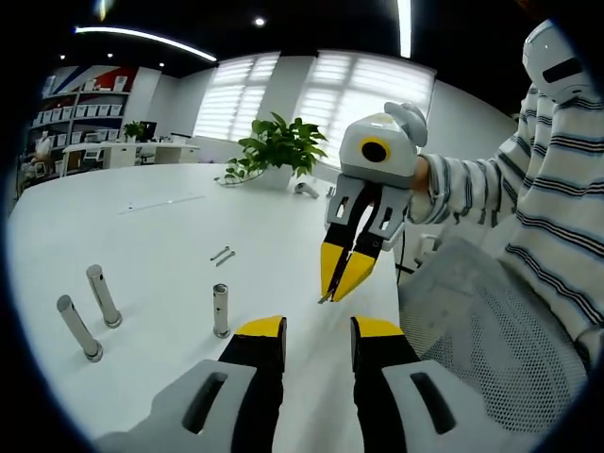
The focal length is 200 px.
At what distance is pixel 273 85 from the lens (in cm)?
245.1

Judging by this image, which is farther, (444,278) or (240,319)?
(444,278)

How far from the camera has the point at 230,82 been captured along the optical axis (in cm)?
274.3

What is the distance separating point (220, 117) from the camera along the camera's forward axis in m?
2.95

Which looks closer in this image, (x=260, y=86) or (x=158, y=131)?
(x=260, y=86)

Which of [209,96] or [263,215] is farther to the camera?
[209,96]

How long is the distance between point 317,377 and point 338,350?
0.05m

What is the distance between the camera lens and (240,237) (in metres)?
0.38

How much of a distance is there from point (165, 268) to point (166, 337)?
118mm

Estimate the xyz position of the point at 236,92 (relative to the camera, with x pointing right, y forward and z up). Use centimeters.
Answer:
(-141.8, 274.8, 247.1)

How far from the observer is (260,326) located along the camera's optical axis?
3.60 inches

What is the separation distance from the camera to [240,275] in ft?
0.89

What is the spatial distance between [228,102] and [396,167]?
387.9 centimetres

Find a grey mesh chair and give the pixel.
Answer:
(492,331)

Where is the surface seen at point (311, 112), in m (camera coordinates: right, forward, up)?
(-0.048, 2.398, 1.615)

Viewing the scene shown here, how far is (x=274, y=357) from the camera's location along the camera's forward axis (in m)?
0.07

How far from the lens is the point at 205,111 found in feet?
10.02

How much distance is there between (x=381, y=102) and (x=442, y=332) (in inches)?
105.35
